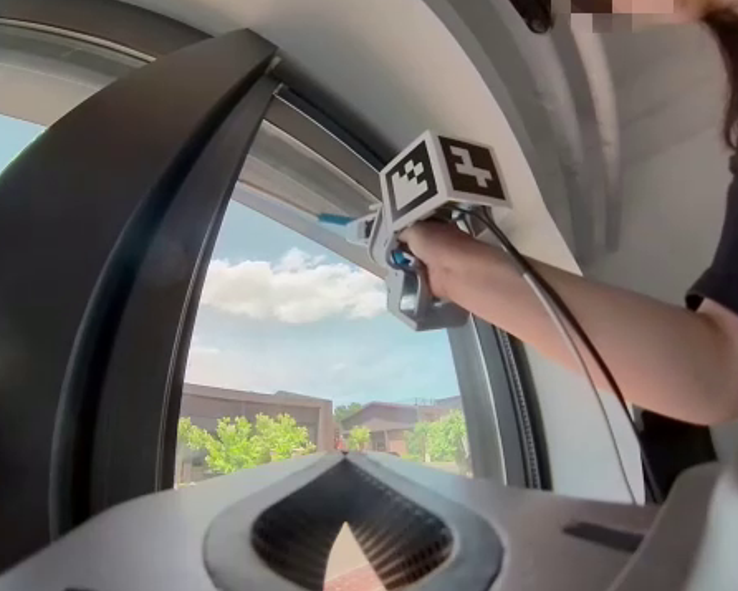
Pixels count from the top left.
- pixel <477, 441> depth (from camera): 64.8 centimeters
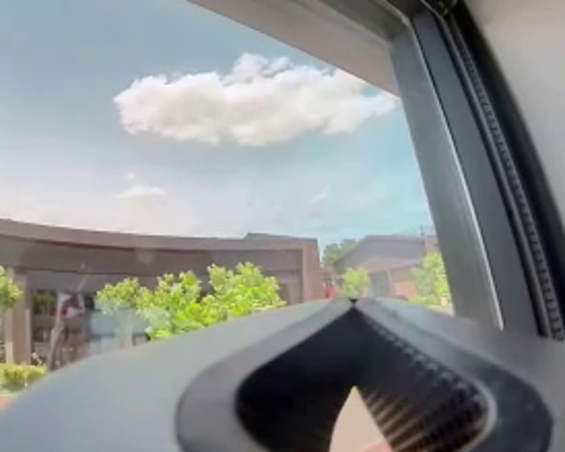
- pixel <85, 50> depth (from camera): 31.8 centimeters
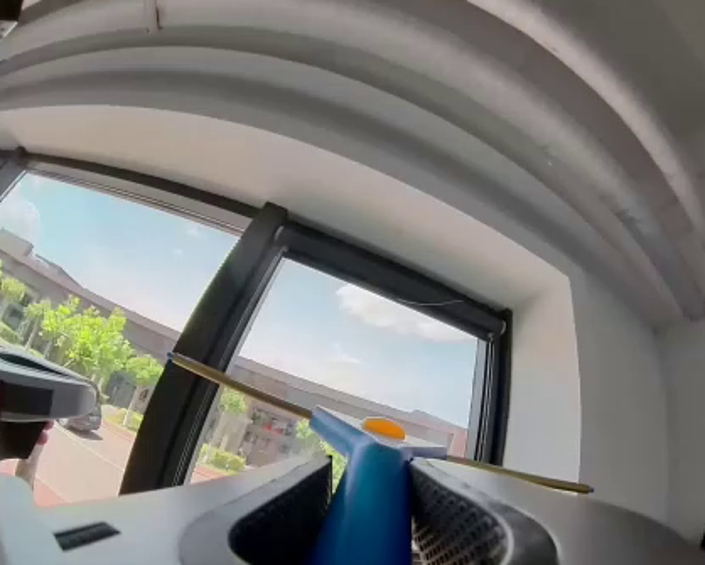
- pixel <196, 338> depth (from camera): 56.7 centimeters
